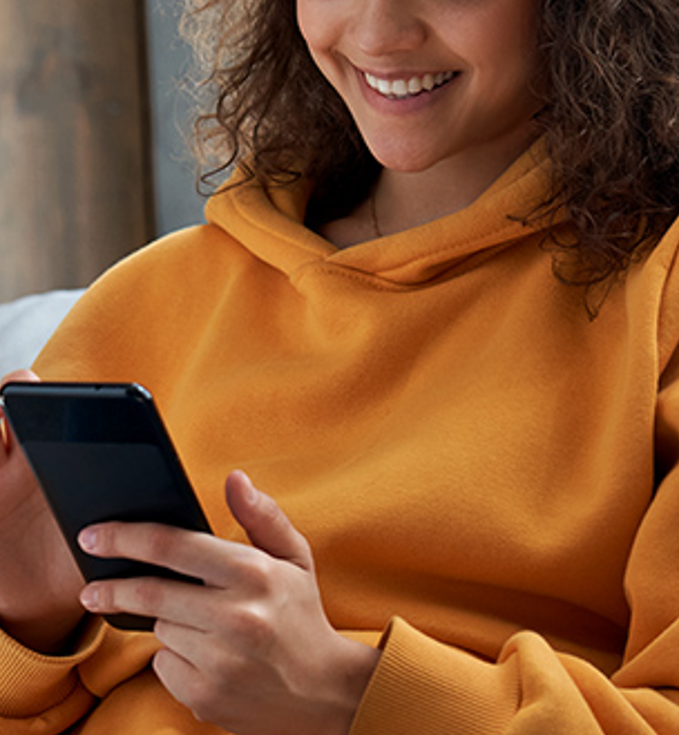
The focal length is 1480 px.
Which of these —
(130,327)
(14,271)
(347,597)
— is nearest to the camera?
(347,597)

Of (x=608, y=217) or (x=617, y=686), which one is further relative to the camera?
(x=608, y=217)

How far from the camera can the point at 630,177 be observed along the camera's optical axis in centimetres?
100

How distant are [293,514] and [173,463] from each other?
204mm

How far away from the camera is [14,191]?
2.22 m

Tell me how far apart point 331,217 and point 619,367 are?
37cm

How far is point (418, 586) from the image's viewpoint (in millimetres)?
955

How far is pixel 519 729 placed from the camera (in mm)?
784

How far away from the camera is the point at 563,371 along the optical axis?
978 mm

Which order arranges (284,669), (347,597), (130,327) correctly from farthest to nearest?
(130,327), (347,597), (284,669)

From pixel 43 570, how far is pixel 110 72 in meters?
1.46

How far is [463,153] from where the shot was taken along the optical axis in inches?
44.5

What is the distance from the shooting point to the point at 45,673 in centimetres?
98

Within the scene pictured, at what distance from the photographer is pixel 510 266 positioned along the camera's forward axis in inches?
41.2

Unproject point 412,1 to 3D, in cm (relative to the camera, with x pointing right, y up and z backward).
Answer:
(5, 25, -102)

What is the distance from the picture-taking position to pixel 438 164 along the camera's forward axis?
114cm

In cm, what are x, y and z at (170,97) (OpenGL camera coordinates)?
(-26, 42, -228)

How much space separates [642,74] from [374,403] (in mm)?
296

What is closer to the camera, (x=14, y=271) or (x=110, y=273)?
(x=110, y=273)

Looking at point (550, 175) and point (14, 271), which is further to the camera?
point (14, 271)

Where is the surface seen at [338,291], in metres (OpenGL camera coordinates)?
(0.00, 0.06, -1.08)

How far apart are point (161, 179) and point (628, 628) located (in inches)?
57.3

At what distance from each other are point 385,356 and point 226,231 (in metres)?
0.21
